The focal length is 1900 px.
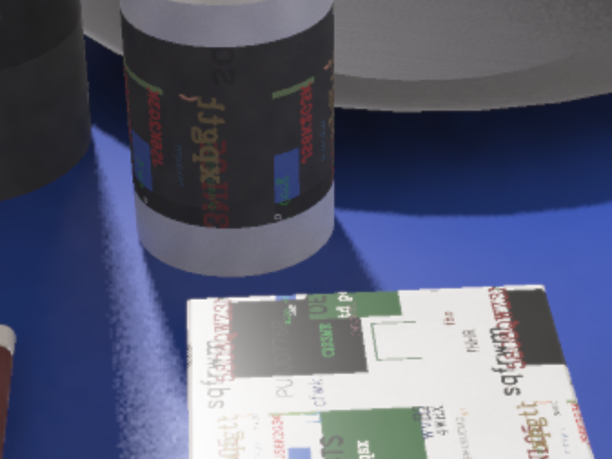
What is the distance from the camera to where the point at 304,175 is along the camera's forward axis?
49.0 centimetres

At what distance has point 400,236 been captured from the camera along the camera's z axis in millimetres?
513

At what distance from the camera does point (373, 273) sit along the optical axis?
49.8 centimetres

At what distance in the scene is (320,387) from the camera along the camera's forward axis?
1.065 ft

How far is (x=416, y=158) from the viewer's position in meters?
0.548

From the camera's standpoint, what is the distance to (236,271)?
49.6cm

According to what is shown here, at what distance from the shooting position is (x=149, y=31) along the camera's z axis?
18.38 inches

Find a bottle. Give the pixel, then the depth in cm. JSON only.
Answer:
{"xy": [229, 66], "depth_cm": 46.4}

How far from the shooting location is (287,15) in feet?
1.517
